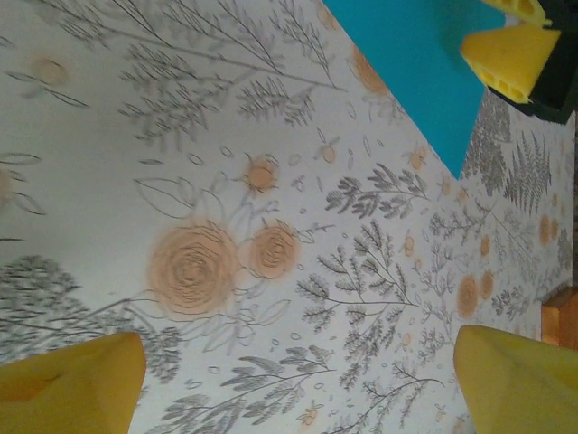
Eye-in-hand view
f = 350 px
- tool-frame move to the teal paper near column 408, row 38: Right 79 mm, then up 78 mm, then forward 204 mm
